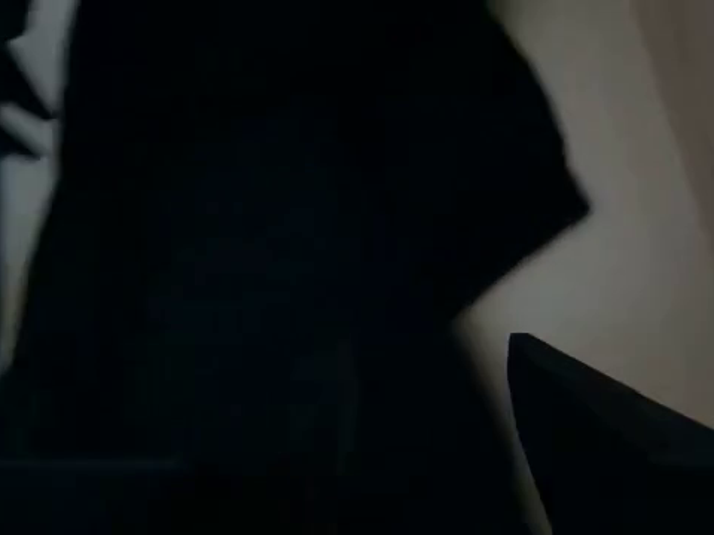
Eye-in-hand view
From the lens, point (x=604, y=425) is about 6 centimeters away.
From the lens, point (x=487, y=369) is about 20 centimeters away.
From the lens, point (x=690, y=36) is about 18 centimeters away.
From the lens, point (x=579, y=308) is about 18 centimeters away.
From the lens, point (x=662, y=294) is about 17 centimeters away.
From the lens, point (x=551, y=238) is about 19 centimeters away.
